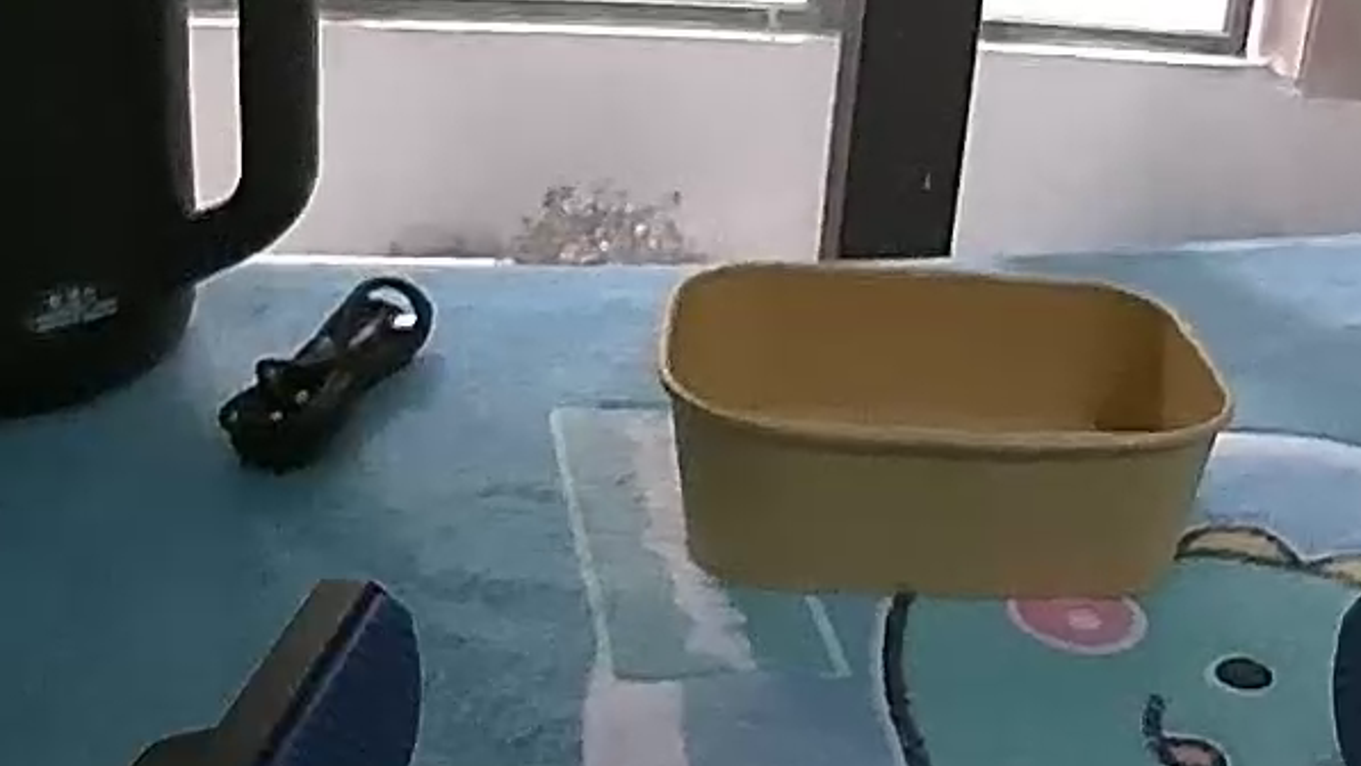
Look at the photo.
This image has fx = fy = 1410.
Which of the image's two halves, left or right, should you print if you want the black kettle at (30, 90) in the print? left
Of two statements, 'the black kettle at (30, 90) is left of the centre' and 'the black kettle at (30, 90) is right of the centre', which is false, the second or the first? the second
